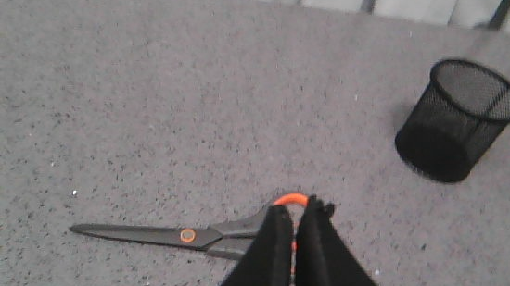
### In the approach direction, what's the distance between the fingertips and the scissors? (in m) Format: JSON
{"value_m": 0.200}

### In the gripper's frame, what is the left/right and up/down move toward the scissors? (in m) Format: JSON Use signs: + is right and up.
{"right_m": -0.051, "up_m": -0.148}

